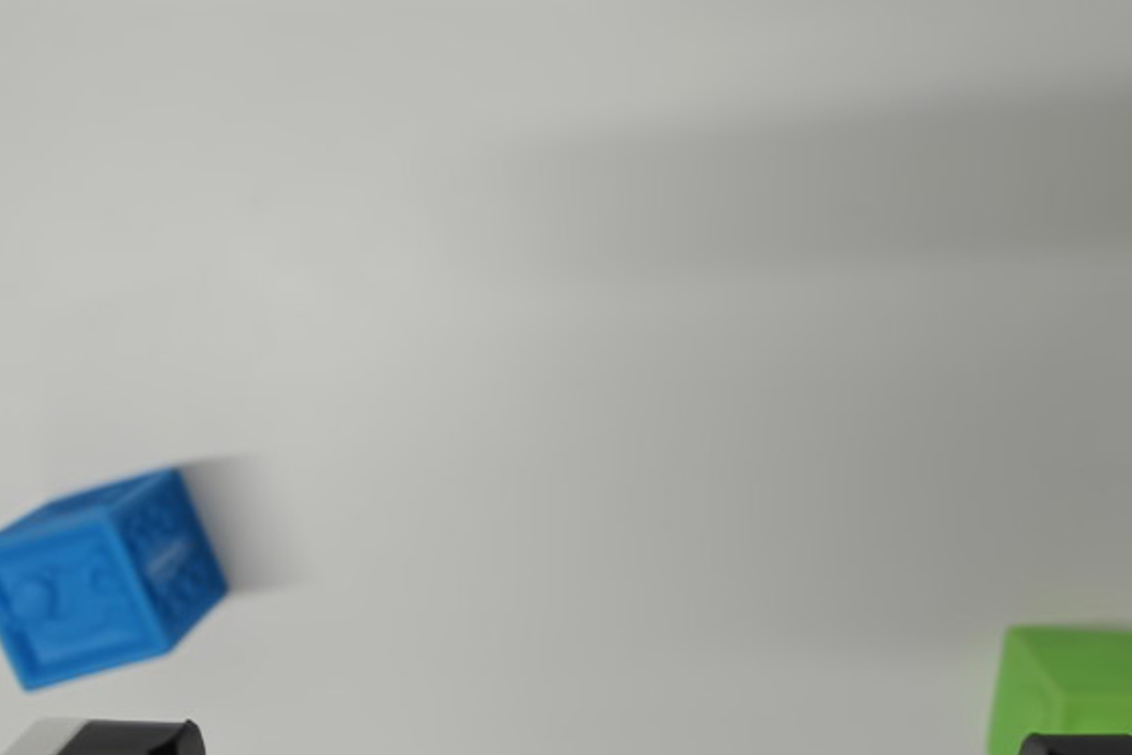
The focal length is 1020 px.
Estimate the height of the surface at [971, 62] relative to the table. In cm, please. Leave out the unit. 0.0
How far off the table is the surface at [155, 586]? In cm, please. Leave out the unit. 4.0
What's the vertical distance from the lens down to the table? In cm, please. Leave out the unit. 36.1
